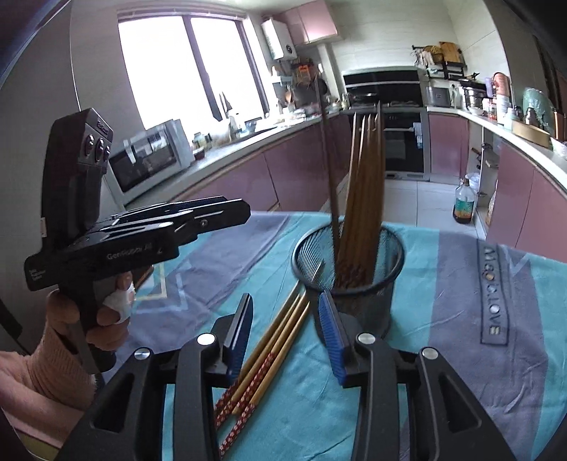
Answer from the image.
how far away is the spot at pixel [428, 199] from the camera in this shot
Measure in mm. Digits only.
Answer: 1607
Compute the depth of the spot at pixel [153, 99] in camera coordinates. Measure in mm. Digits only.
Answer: 1030
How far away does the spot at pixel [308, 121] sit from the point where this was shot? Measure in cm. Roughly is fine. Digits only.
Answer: 138
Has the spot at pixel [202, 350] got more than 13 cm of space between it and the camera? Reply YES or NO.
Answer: NO
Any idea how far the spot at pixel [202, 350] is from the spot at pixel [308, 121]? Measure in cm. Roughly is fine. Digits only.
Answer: 162
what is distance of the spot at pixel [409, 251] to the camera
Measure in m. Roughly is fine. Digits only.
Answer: 0.26
